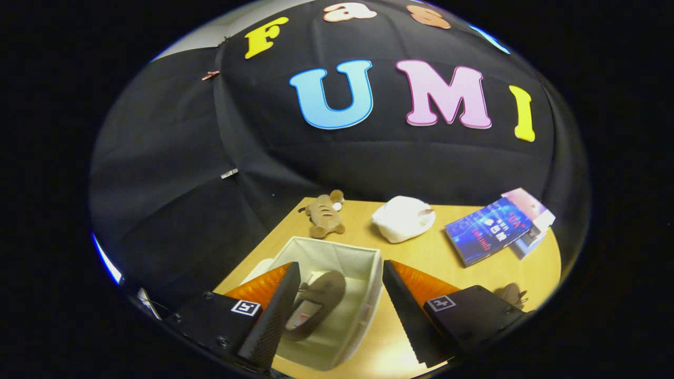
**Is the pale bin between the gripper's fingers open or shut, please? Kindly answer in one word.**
Open

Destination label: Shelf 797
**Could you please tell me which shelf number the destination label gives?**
The label gives shelf 797.

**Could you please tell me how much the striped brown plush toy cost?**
Can't tell from the photo.

**What is the Euclidean distance between the point near (x=337, y=252) and the surface at (x=459, y=238)? Give it in inches. No need to be exact. Reply in plain English.**
Somewhere around 14 inches.

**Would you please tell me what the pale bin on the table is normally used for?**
It is normally used for holding or storing items.

